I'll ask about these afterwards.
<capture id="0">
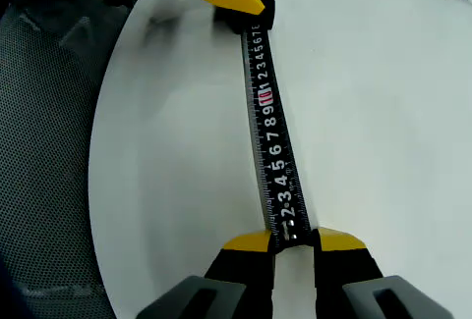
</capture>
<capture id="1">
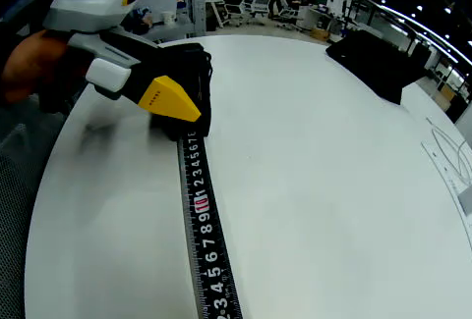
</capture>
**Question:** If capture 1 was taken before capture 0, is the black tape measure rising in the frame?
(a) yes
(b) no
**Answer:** a

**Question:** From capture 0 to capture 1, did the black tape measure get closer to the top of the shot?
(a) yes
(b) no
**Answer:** b

